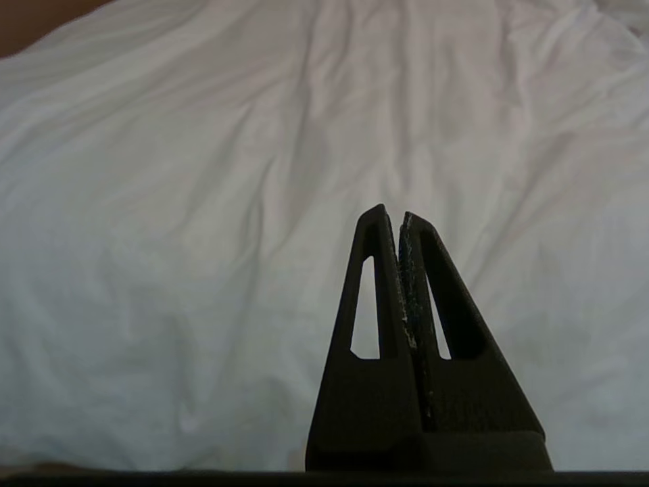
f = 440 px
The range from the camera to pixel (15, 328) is 0.435m.
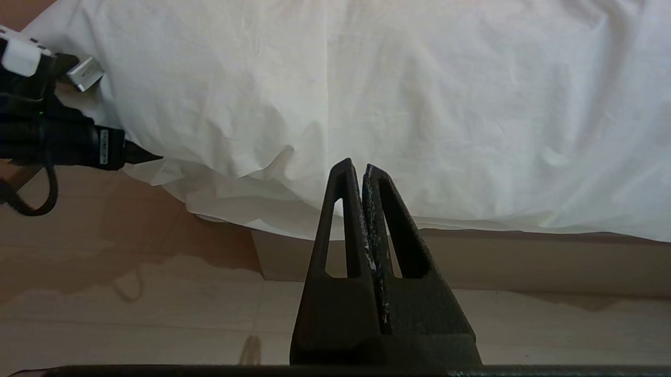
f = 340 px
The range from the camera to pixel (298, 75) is 0.365m.
